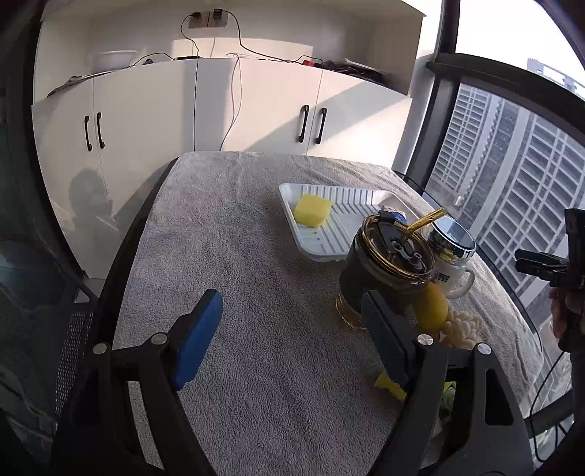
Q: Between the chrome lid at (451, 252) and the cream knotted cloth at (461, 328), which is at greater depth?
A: chrome lid
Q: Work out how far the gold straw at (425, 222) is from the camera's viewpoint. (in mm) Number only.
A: 178
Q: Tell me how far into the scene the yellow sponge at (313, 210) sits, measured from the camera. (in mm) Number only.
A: 374
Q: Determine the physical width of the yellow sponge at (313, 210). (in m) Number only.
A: 0.056
